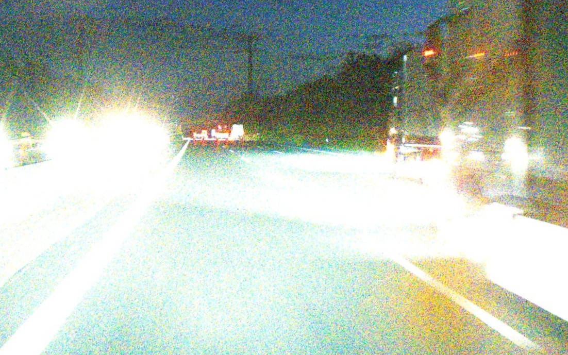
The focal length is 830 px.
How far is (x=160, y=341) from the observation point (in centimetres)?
595

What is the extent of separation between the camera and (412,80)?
2621 centimetres

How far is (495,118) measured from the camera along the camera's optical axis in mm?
8111

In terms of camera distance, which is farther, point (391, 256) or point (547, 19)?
point (391, 256)

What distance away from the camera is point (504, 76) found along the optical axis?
7.88 m

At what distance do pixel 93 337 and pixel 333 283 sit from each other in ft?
10.1

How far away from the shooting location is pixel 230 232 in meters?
12.4

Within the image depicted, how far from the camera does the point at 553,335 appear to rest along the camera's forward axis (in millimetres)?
6512

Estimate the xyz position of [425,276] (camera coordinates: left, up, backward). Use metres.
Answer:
(-1.48, -0.99, -8.98)

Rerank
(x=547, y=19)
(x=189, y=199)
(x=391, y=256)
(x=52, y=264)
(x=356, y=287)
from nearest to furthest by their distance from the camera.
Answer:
(x=547, y=19) < (x=356, y=287) < (x=52, y=264) < (x=391, y=256) < (x=189, y=199)

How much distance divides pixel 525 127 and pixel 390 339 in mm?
2337

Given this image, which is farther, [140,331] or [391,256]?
[391,256]

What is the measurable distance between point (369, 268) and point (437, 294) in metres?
1.60

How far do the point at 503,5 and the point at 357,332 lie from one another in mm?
3614

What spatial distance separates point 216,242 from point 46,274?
3185 millimetres

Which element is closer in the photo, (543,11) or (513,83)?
(543,11)

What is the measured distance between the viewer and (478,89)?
8.47 metres

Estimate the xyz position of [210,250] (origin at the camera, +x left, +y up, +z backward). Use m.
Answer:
(0.95, -0.88, -10.63)

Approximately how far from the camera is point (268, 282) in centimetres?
855

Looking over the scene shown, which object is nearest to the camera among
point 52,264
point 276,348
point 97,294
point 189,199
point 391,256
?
point 276,348

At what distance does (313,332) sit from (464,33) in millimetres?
3652

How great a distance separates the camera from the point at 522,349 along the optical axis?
6.10m

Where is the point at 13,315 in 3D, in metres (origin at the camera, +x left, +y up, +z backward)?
(2.20, -1.07, -6.68)
